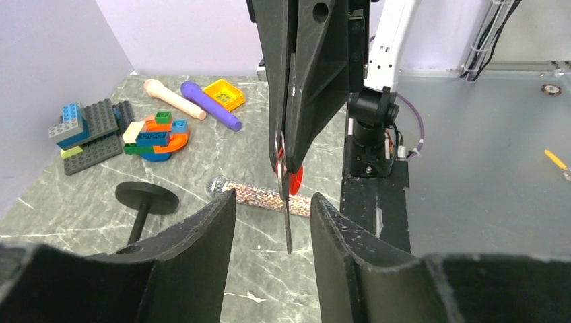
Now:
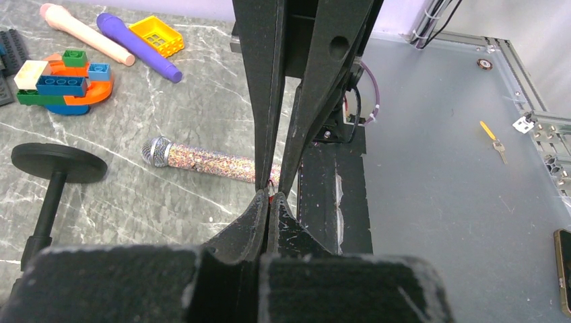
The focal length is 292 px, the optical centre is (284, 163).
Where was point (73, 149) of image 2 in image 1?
[155, 186]
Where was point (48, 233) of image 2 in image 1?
hidden
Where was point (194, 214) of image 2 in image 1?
[245, 242]
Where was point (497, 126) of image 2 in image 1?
[569, 155]
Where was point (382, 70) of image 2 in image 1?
[428, 106]
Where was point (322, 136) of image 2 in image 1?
[364, 172]
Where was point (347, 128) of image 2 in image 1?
[388, 163]
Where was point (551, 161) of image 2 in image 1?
out of view
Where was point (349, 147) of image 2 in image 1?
[391, 181]
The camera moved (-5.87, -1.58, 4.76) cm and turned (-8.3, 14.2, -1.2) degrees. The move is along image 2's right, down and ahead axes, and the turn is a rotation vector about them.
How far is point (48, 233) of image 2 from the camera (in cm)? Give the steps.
Match in image 1: hidden, so can't triangulate
Depth by eye ~ 37.1 cm
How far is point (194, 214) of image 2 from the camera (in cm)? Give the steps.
Match in image 1: (245, 242)
Lens distortion: small
Corrected for the turn = (245, 242) rotated by (8.3, -14.2, 1.2) degrees = (168, 200)
Parallax in x = 168 - 194 = -26 px
Pixels from centre = 168 - 284 = -116 px
Depth = (focal length * move right - pixels from centre * move ahead) / parallax = (292 * (-5.87) - (-116) * 4.76) / (-26) = (-1714.04 - (-552.16)) / (-26) = -1161.88 / (-26) = 44.7 cm
